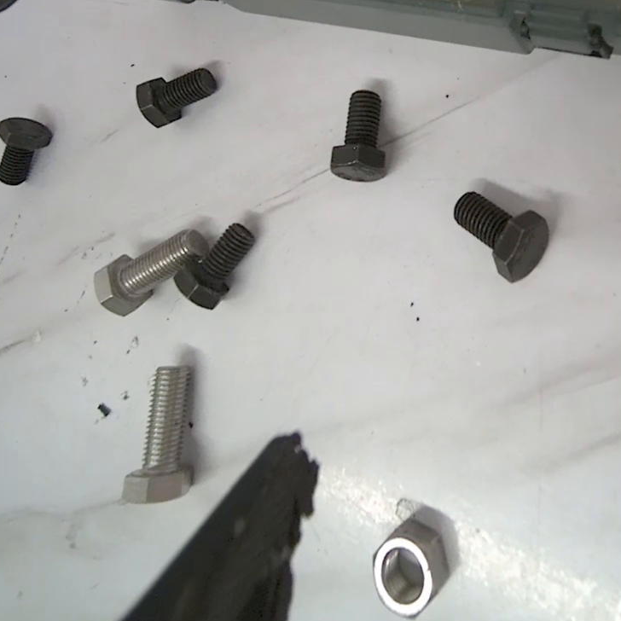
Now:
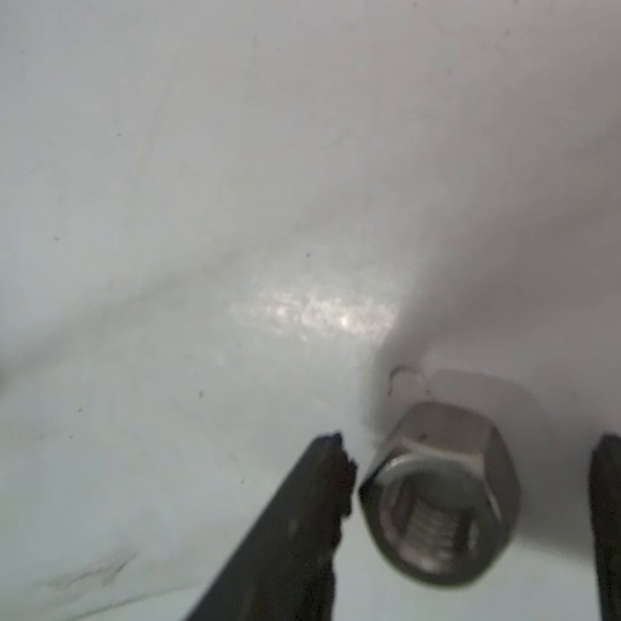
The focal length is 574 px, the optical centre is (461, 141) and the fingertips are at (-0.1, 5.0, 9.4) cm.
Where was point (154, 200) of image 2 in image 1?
[310, 391]
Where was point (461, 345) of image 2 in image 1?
[432, 494]
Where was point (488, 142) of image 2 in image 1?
[455, 395]
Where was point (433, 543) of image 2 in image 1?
[397, 594]
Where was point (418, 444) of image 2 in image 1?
[401, 535]
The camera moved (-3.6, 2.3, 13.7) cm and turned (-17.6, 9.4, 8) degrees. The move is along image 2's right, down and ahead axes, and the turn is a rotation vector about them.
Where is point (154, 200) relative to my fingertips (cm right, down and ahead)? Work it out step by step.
Match in image 1: (310, 391)
Lens distortion: small, but non-square pixels can throw off triangulation
Depth: about 10.8 cm
Right of the camera = (x - centre x) * depth / focal length = (154 - 461) * 10.8 / 574 = -5.8 cm
Down from the camera = (y - centre y) * depth / focal length = (200 - 141) * 10.8 / 574 = 1.1 cm
Offset = (right, down, depth) - fingertips = (-5.8, 1.1, 10.8) - (-0.1, 5.0, 9.4) = (-5.7, -3.9, 1.4) cm
Between the fingers? no
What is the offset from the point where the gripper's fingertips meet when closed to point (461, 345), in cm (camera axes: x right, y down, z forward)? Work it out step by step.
Match in image 1: (432, 494)
Lens distortion: small, but non-square pixels can throw off triangulation
Depth: about 10.0 cm
Right of the camera: about 0.0 cm
Down from the camera: about 3.3 cm
Offset = (right, down, depth) - fingertips = (0.0, 3.3, 10.0) - (-0.1, 5.0, 9.4) = (0.1, -1.7, 0.6) cm
Between the fingers? maybe
